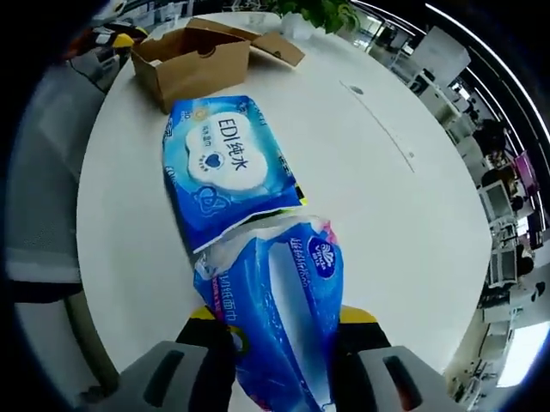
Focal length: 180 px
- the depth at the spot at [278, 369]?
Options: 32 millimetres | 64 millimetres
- 64 millimetres
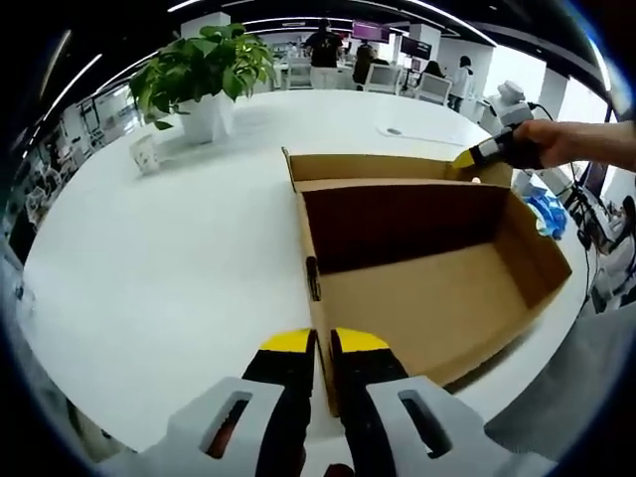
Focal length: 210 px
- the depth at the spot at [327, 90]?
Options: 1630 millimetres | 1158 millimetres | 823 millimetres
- 823 millimetres
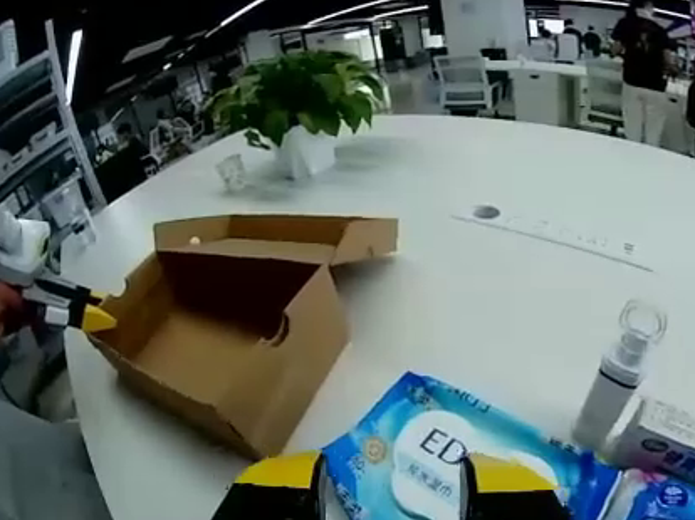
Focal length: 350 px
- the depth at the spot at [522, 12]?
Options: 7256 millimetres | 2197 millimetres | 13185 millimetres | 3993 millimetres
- 3993 millimetres
